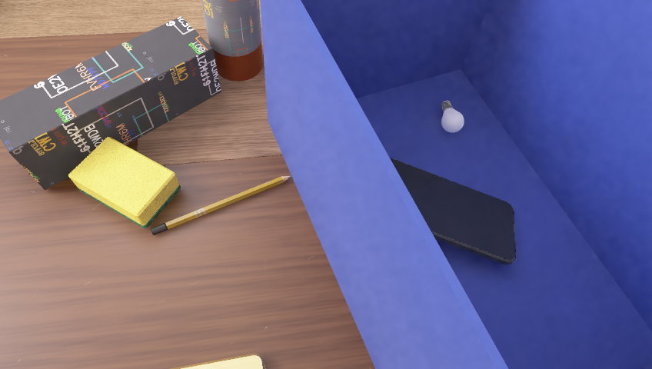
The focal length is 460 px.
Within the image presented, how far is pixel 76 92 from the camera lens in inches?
17.08

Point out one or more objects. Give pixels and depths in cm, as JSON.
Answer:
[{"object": "box", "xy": [108, 100], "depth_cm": 43.2}, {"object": "phone", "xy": [462, 214], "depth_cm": 44.6}, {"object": "sponge", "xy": [126, 181], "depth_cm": 43.4}, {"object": "pencil", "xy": [217, 205], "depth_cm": 45.4}]

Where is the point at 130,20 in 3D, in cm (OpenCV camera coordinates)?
(-78.8, -66.1, 183.4)

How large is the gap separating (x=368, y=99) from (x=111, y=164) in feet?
0.948

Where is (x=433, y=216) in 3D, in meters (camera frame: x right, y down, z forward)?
(0.103, 0.031, 0.435)

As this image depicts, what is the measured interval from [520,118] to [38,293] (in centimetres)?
51.0

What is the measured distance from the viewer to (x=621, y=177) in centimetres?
40.5

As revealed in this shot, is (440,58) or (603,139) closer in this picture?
(603,139)

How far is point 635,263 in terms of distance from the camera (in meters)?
0.419

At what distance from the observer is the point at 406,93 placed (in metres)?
0.551

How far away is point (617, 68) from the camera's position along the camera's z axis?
37.6cm

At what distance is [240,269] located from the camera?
431 mm

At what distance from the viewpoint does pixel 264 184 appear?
47.0 centimetres

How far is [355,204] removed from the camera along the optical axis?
30.3 centimetres

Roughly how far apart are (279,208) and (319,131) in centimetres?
15.5

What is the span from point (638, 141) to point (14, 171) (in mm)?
586

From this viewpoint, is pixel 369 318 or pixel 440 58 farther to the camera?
pixel 440 58

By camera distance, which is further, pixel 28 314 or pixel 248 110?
pixel 248 110
